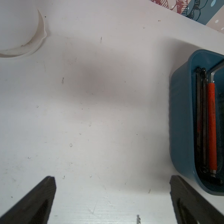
Where along the depth axis is the white bowl at (4, 29), counting from the camera? Report lengths in mm. Roughly is fine. Roughly 159 mm
Where along the depth axis is the box at (181, 116), counting from the camera? Report lengths in mm. Roughly is fine. Roughly 235 mm
Work out how much the end effector should move sideways and vertically to point at the white bowl at (4, 29). Report lengths in mm. Roughly is fine. Left: 139 mm, then up: 101 mm
